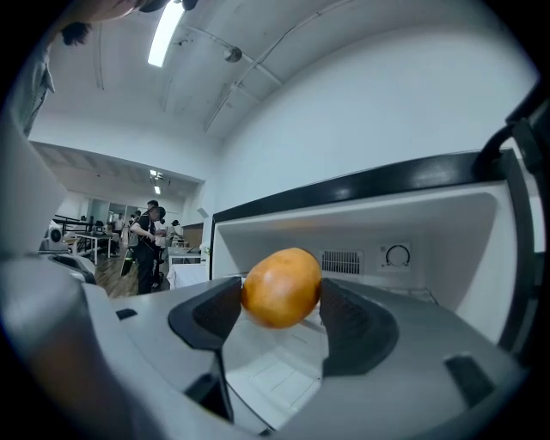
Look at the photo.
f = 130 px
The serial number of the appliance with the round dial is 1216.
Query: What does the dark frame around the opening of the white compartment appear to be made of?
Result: The dark frame appears to be made of plastic or rubber.
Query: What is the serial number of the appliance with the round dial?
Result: The serial number is 1216.
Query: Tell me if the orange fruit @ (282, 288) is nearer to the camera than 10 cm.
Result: Yes
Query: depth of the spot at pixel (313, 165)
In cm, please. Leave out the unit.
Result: 84.6
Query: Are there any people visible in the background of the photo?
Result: Yes, people are visible in the background.
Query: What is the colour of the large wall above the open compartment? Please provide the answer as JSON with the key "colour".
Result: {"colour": "white"}
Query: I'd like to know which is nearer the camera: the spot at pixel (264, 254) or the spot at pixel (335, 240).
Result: spot at pixel (335, 240)
